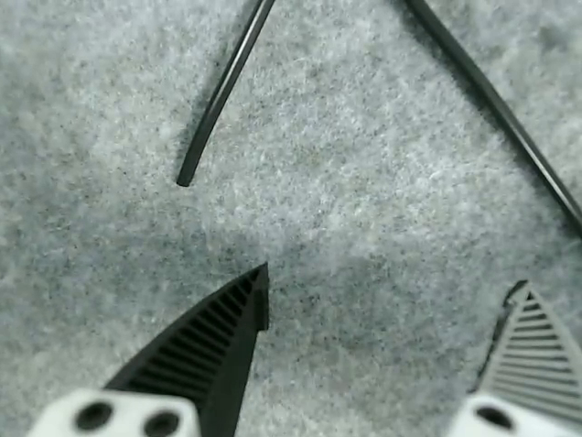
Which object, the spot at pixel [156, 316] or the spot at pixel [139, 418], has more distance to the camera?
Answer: the spot at pixel [156, 316]
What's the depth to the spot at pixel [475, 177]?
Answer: roughly 13.5 centimeters
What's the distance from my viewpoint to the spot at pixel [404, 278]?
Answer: roughly 14.4 centimeters
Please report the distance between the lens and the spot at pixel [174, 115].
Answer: roughly 14.3 centimeters
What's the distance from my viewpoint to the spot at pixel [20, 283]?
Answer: roughly 15.9 centimeters
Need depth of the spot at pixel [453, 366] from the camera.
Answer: roughly 14.8 centimeters
